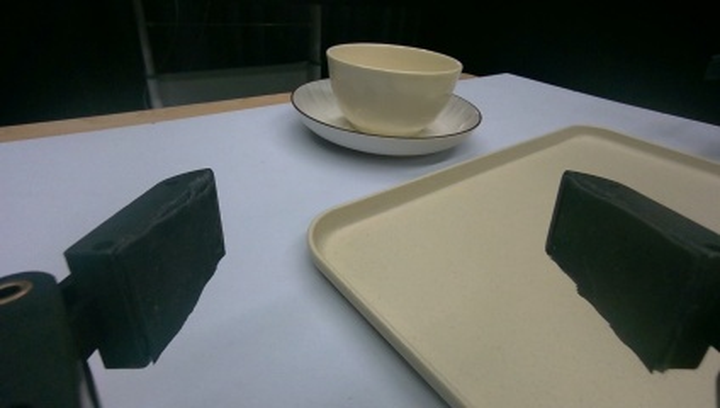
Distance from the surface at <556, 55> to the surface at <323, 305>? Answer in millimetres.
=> 997
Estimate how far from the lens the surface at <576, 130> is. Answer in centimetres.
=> 40.2
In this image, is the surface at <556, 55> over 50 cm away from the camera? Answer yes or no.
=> Yes.
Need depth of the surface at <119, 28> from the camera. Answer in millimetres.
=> 1268
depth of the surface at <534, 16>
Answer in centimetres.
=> 96.0
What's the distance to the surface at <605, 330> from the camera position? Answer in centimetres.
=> 17.4
